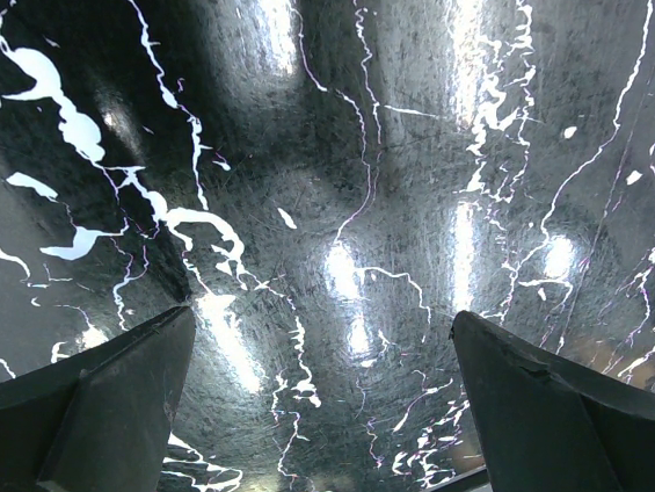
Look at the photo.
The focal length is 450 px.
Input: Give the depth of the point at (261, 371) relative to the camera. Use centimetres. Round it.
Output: about 19 centimetres
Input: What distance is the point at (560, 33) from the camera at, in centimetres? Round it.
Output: about 13 centimetres
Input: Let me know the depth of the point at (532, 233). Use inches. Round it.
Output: about 7 inches
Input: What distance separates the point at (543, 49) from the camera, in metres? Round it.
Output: about 0.13 metres
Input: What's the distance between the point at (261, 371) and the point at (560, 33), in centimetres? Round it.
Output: about 16 centimetres
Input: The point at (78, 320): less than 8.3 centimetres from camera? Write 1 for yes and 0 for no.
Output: 0
